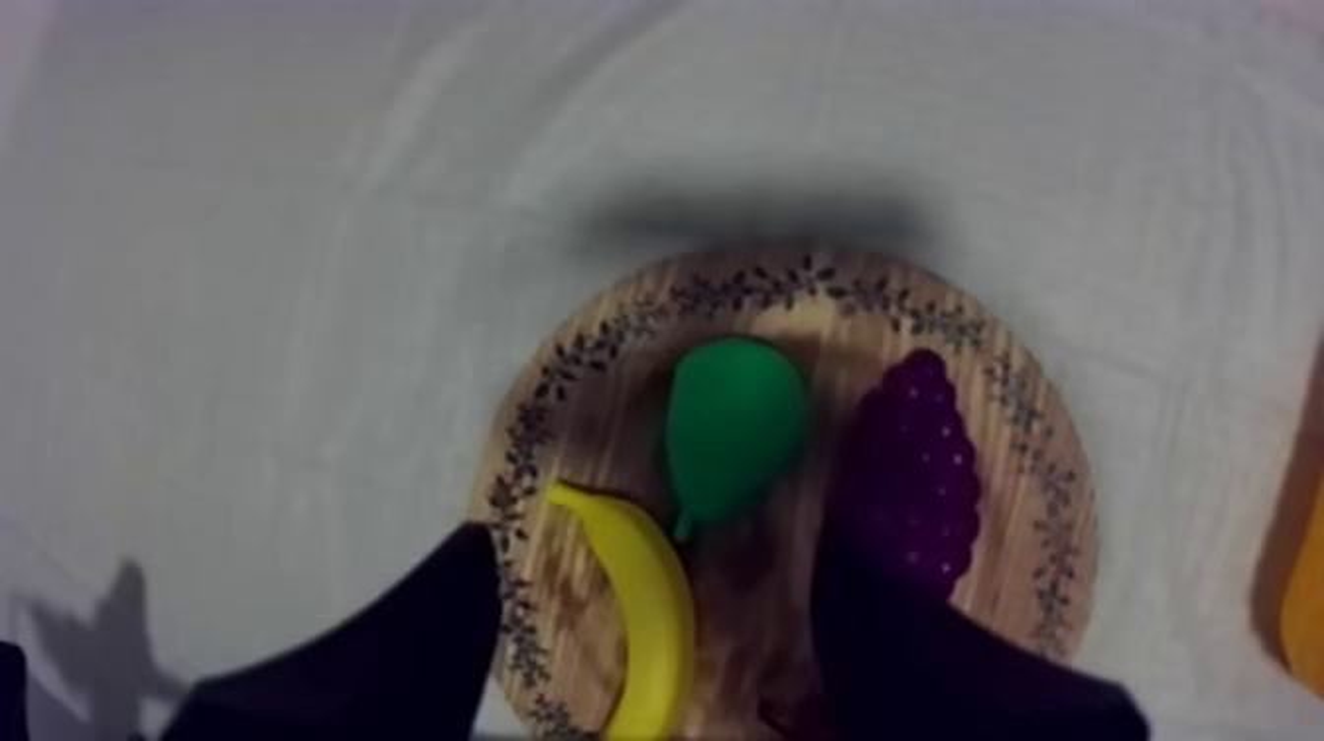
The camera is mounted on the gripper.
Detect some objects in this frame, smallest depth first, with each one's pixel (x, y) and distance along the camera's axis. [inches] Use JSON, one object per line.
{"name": "purple toy grapes", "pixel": [907, 483], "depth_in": 11.9}
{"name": "green toy pear", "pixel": [737, 412], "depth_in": 12.5}
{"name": "yellow toy banana", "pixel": [649, 582], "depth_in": 13.2}
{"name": "round wooden plate", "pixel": [588, 406], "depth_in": 14.5}

